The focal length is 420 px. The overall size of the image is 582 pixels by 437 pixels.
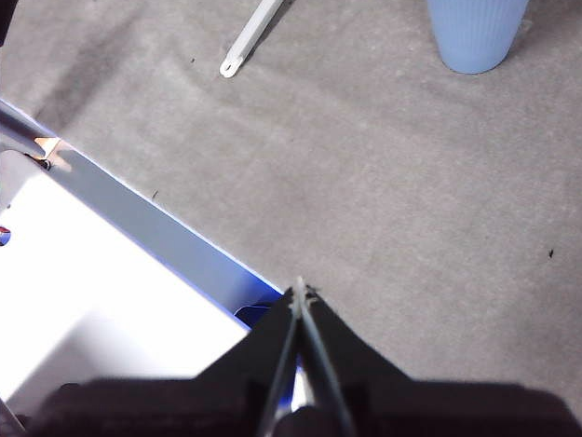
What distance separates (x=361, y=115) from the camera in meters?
0.37

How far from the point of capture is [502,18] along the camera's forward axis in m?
0.27

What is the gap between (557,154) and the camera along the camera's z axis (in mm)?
310

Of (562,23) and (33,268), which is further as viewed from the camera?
(33,268)

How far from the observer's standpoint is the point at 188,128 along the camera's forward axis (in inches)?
17.22

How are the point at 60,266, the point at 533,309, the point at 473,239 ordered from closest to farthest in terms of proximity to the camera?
the point at 533,309, the point at 473,239, the point at 60,266

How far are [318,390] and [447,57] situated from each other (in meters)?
0.32

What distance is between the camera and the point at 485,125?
334 mm

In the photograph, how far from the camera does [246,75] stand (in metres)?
0.43

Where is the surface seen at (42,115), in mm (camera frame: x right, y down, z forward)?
(-301, -126, 518)

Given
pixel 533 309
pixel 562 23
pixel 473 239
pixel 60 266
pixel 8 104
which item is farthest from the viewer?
pixel 8 104

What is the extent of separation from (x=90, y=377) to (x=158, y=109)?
0.28 metres

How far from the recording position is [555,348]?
0.902ft

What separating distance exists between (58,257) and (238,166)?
0.702ft

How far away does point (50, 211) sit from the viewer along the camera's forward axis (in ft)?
1.54

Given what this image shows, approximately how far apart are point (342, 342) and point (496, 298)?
9.59 inches

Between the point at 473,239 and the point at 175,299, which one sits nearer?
the point at 473,239

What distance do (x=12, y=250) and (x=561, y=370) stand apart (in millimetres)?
521

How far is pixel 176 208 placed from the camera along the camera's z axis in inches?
16.22

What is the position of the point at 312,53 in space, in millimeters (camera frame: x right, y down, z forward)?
(21, -162, 412)

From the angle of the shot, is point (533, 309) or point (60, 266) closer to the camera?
point (533, 309)

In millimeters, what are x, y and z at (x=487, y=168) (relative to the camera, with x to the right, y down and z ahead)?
(153, -39, 324)

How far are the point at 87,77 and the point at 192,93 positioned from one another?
0.16m
